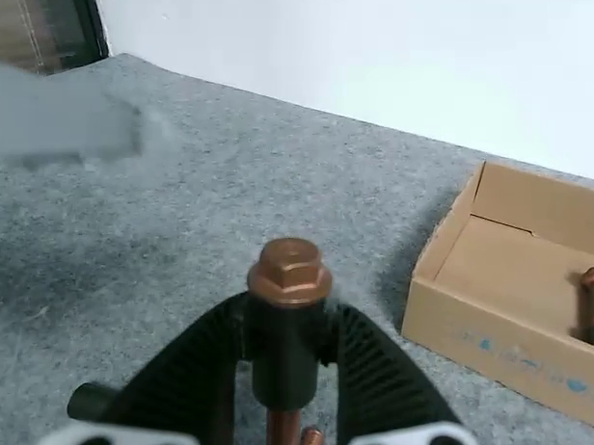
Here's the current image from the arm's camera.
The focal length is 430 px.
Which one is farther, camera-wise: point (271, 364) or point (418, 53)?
Point (418, 53).
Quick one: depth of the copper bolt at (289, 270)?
10.2 cm.
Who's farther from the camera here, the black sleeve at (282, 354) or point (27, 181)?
Point (27, 181).
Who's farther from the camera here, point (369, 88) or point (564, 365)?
Point (369, 88).
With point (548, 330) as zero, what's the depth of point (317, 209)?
16.9 cm.
